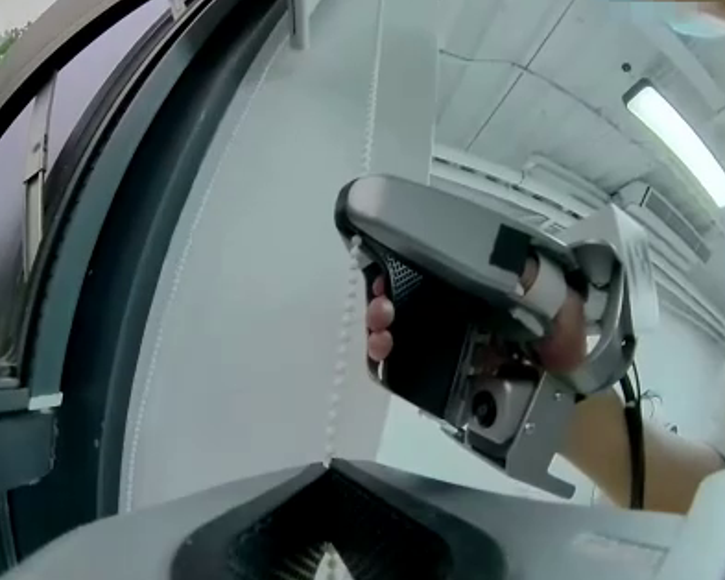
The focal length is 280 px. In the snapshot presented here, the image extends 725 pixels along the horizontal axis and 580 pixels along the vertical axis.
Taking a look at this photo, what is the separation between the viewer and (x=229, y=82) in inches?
10.07

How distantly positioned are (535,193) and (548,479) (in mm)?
2172

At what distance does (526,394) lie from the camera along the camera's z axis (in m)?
0.110

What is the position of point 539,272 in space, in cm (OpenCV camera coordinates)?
(7.4, -0.9, 11.0)

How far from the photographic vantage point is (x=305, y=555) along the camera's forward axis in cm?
7.0

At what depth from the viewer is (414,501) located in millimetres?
67

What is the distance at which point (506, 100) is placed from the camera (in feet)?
5.229

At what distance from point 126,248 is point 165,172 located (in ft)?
0.250

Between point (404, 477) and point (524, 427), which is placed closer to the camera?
point (404, 477)

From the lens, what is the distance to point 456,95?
1657mm

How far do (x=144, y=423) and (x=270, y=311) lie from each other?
159 millimetres

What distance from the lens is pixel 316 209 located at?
0.261 m

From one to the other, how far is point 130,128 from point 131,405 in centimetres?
24.6

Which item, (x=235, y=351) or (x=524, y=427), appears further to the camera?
(x=235, y=351)

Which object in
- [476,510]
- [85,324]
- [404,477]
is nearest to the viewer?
[476,510]

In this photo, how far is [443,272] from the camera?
11.2 cm

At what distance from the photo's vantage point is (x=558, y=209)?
195.1 cm

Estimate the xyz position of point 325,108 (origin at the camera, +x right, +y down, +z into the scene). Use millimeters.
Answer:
(-36, -209, 296)

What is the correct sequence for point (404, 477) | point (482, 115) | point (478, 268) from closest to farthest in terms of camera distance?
point (404, 477) → point (478, 268) → point (482, 115)

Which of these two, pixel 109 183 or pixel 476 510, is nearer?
pixel 476 510

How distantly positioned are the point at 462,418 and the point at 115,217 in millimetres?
304

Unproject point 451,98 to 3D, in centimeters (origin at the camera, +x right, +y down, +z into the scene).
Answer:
(60.5, -125.9, 169.3)

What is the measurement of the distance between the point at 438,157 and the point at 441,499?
194.8 centimetres
